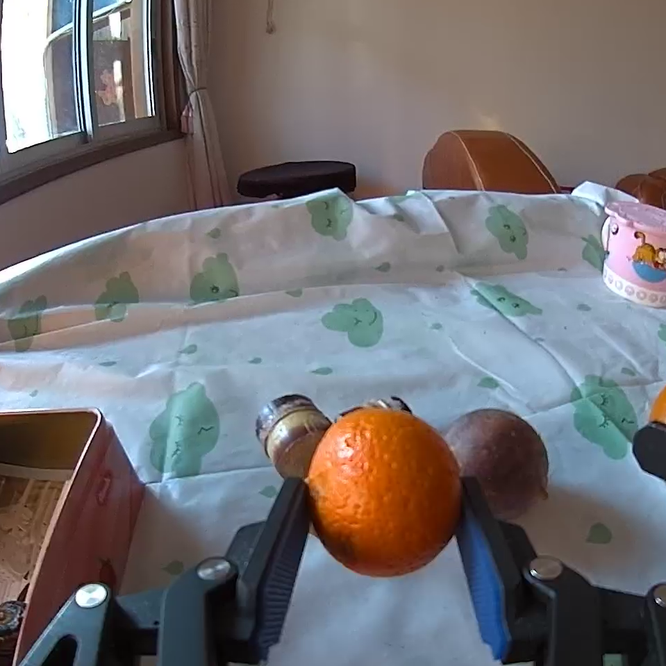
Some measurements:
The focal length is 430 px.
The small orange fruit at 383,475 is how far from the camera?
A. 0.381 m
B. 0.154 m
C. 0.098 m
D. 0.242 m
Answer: C
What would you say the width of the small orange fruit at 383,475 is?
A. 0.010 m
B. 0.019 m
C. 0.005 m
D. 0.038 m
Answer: D
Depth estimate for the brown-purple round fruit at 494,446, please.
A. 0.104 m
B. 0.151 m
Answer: B
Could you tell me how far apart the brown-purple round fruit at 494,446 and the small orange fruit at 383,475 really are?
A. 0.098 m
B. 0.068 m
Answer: B
